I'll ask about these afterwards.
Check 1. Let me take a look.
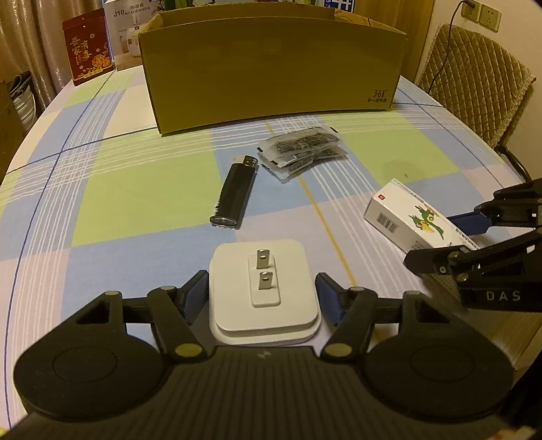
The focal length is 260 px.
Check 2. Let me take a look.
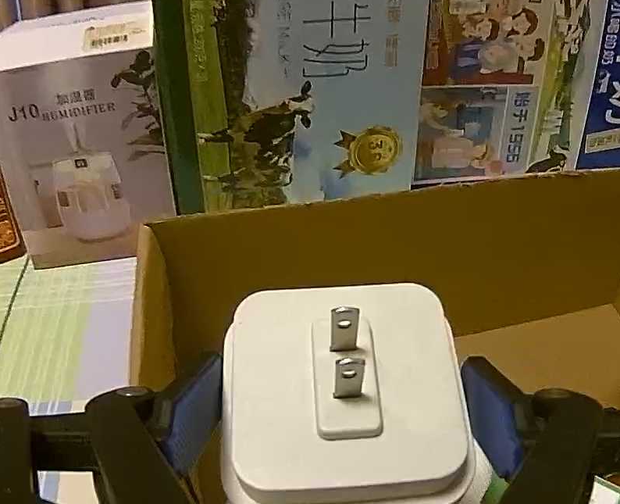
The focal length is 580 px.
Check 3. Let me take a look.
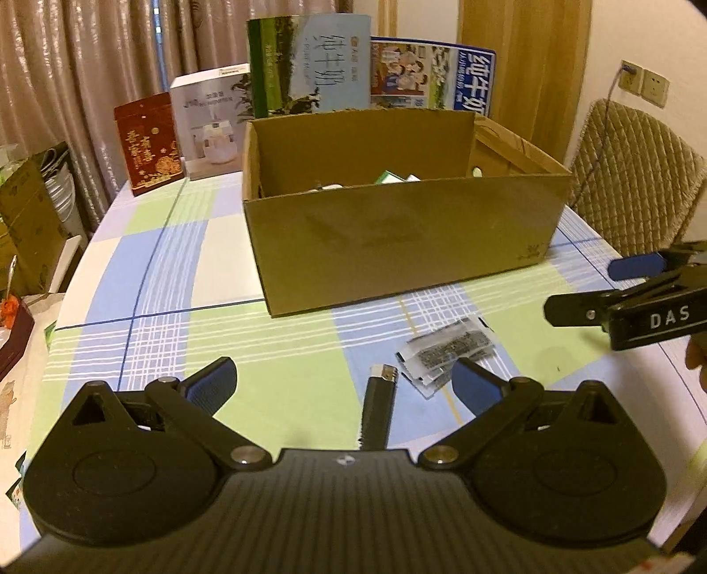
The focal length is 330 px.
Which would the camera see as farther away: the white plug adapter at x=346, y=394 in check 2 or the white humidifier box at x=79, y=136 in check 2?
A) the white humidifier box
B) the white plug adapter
A)
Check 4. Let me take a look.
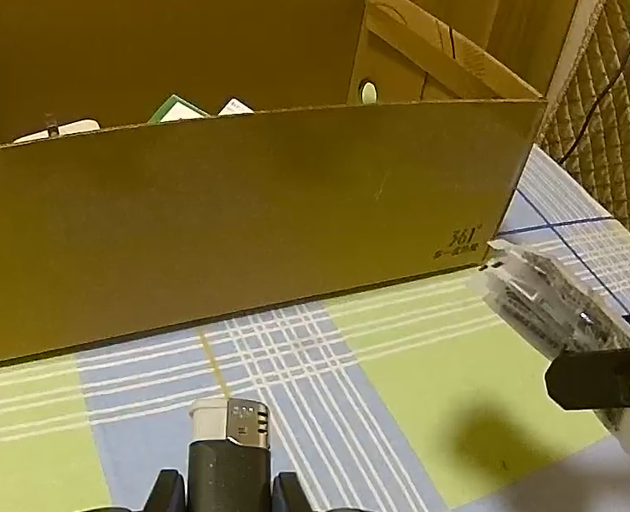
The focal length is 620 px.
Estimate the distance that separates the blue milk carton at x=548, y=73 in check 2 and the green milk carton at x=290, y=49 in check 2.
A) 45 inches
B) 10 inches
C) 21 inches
B)
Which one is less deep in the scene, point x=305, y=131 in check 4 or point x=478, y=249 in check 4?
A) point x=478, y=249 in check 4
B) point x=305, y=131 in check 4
B)
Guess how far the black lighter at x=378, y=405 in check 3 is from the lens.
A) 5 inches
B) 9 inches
B)
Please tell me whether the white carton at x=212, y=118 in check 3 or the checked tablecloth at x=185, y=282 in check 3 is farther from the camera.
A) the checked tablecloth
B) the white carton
B)
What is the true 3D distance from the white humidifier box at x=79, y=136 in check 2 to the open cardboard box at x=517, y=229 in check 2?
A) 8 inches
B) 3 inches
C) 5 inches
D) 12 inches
D)
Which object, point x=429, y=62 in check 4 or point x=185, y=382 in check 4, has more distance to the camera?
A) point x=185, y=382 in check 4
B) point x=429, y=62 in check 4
B)
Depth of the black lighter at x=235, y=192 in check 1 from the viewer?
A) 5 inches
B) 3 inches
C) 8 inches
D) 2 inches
C)
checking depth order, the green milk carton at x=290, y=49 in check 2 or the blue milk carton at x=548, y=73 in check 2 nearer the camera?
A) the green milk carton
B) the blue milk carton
A)
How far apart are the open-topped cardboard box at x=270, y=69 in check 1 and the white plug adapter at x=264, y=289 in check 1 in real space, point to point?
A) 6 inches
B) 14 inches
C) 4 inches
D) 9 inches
D)
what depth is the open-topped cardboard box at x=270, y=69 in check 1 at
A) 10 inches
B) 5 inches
A)
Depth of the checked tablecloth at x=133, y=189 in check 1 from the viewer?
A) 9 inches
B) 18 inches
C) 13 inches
A)
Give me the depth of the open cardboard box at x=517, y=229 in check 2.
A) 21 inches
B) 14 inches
B)
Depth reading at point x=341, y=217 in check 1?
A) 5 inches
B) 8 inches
B)
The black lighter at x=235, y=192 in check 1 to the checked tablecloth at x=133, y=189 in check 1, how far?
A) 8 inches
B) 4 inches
B)
